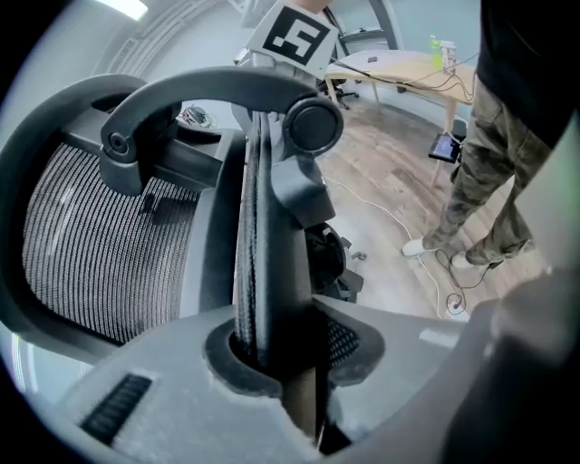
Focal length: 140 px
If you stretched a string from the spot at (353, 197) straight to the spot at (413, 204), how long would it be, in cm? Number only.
48.1
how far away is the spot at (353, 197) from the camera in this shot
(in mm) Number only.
1093
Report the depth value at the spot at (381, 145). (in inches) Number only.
43.0
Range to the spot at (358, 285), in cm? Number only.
50.3
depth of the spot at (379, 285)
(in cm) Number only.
78.4
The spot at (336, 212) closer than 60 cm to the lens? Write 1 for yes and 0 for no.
0
